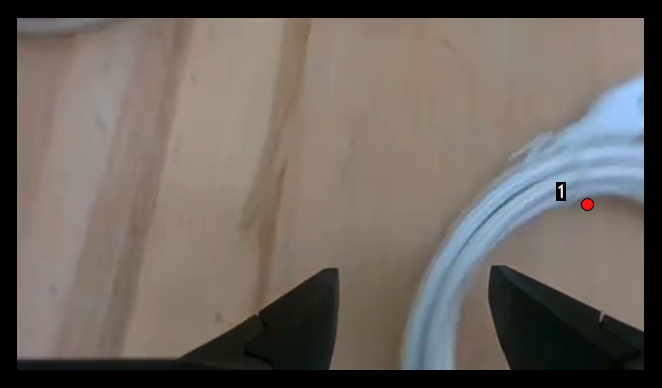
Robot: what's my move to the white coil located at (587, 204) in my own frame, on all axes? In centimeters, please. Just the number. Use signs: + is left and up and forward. -6.7, +1.1, +3.6
